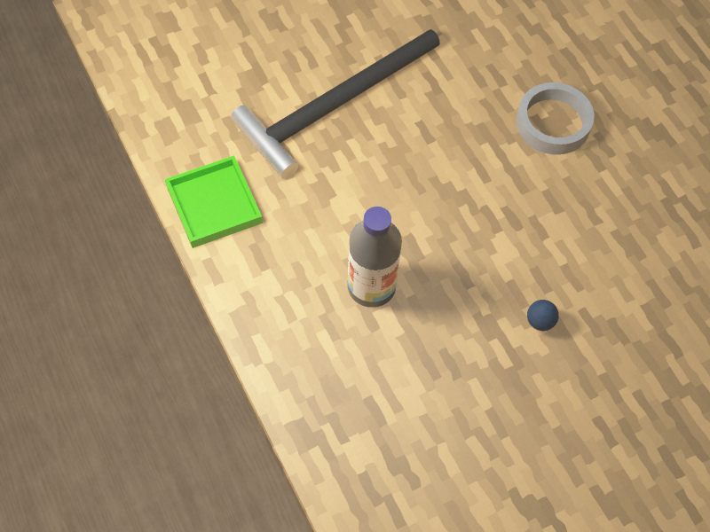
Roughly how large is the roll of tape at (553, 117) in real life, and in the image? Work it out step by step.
Physical size ≈ 9.4 cm
Endpoints: (519, 106), (589, 130)
Size in the image = sqrt((589 - 519)^2 + (130 - 106)^2) = 74 px
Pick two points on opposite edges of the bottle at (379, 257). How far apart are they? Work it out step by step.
Physical size ≈ 5.6 cm
Endpoints: (348, 254), (399, 259)
Size in the image = sqrt((399 - 348)^2 + (259 - 254)^2) = 51 px
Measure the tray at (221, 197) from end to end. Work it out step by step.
Physical size ≈ 9.3 cm
Endpoints: (178, 213), (249, 188)
Size in the image = sqrt((249 - 178)^2 + (213 - 188)^2) = 75 px
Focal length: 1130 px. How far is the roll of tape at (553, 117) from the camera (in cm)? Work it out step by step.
Distance = focal length * physical size / size in the image = 1130 * 9.4 / 74 = 143.5 cm
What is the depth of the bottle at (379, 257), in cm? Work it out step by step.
Distance = focal length * physical size / size in the image = 1130 * 5.6 / 51 = 124.1 cm
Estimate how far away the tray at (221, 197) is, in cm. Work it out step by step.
Distance = focal length * physical size / size in the image = 1130 * 9.3 / 75 = 140.1 cm
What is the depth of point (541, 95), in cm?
147.4
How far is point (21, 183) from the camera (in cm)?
248.9
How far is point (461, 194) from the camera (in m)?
1.416
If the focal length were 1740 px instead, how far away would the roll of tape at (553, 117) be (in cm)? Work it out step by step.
Distance = focal length * physical size / size in the image = 1740 * 9.4 / 74 = 221.0 cm
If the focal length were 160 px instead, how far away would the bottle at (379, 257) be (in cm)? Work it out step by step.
Distance = focal length * physical size / size in the image = 160 * 5.6 / 51 = 17.6 cm
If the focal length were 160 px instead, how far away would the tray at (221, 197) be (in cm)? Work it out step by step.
Distance = focal length * physical size / size in the image = 160 * 9.3 / 75 = 19.8 cm
